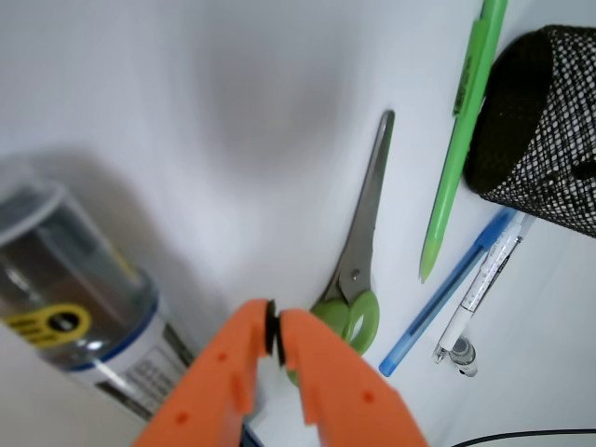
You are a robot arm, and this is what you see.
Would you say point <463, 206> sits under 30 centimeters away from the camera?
Yep

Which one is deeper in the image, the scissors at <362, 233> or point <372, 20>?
The scissors at <362, 233>

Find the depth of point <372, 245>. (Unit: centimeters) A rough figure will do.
13 centimeters

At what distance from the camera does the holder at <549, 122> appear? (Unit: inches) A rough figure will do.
5 inches

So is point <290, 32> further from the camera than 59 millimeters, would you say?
Yep

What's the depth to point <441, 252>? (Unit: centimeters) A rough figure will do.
19 centimeters

